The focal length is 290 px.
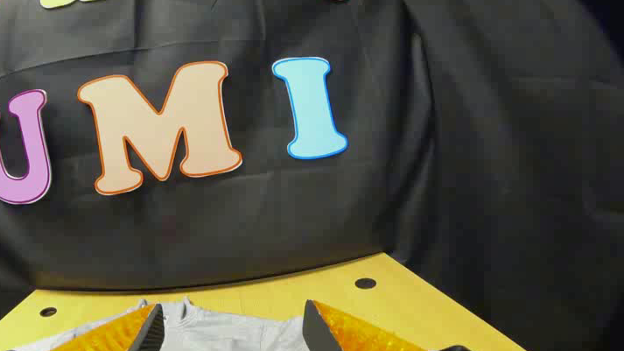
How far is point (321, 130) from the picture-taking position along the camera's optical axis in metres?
0.74

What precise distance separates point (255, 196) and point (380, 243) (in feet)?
1.39

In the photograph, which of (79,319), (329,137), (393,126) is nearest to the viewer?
(79,319)

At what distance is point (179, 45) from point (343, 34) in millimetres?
516

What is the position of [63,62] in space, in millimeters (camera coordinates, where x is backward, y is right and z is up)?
(-411, -545, 323)

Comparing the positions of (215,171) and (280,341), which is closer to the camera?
(280,341)

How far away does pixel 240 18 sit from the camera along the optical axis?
0.64 metres

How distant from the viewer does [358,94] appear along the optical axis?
821mm

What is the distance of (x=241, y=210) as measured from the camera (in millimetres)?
651

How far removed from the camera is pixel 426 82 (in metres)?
0.94

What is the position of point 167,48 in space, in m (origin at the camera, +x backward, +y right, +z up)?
(-0.550, -0.322, 0.358)

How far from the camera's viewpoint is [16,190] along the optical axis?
388 mm

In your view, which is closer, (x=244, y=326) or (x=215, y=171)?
(x=244, y=326)

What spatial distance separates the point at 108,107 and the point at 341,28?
745mm

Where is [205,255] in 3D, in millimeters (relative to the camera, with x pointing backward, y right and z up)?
(-623, -252, -222)

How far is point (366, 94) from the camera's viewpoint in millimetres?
829

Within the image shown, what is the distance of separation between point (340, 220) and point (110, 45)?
78.0 cm

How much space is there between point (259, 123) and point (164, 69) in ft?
0.91

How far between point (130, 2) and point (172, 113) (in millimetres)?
384

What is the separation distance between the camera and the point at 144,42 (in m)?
0.52

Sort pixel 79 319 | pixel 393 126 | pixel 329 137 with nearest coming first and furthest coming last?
1. pixel 79 319
2. pixel 329 137
3. pixel 393 126

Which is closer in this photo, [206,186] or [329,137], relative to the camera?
[206,186]

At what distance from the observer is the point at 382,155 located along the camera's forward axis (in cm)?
81.4
